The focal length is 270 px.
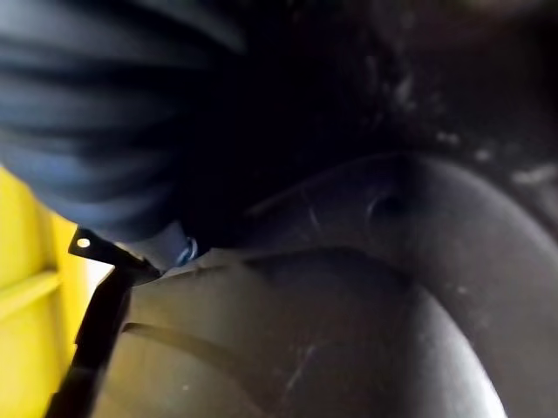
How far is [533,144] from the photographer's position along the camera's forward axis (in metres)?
0.071

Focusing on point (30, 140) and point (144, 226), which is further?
point (144, 226)

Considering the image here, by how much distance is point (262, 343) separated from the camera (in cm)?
8.3

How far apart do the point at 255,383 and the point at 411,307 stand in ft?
0.166

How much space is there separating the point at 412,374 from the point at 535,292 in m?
0.050

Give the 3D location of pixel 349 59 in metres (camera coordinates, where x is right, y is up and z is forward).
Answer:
(0.022, 0.044, 0.074)

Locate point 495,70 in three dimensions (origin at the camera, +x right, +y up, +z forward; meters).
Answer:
(0.057, 0.038, 0.068)

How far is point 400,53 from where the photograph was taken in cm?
8.1

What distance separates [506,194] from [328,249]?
49 millimetres

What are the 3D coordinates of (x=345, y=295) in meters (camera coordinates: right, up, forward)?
(0.023, -0.021, 0.080)

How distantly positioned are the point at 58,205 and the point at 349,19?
0.313 feet

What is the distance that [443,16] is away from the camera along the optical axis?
71 mm

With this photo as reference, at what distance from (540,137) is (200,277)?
113mm

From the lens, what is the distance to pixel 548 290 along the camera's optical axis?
0.084 meters

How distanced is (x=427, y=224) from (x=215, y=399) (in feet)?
0.291

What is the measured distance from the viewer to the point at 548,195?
0.255 ft

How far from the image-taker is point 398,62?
7.9cm

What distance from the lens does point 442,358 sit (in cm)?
6.5

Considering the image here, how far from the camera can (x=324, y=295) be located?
0.268 ft
